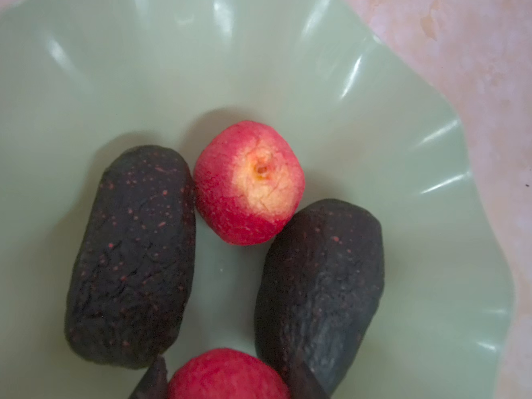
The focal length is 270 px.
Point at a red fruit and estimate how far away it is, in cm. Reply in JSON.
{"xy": [249, 175], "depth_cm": 11.1}
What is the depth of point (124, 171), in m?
0.106
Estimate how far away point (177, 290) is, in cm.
10.0
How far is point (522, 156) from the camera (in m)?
0.230
